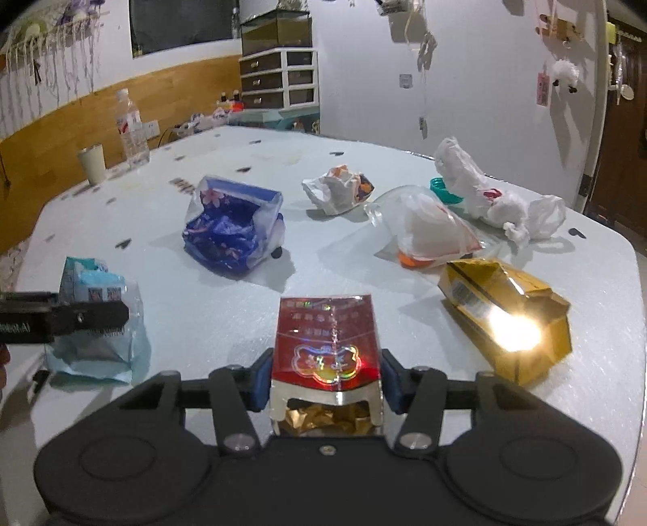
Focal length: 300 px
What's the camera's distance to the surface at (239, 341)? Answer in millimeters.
That's 200 mm.

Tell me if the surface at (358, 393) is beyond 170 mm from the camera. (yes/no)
No.

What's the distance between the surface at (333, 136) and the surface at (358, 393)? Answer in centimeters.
About 141.1 cm.

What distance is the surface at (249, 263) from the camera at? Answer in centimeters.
Looks like 25.4 cm.

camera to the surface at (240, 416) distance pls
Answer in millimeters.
I'd say 66 mm.

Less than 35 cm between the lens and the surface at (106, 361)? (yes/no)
Yes.

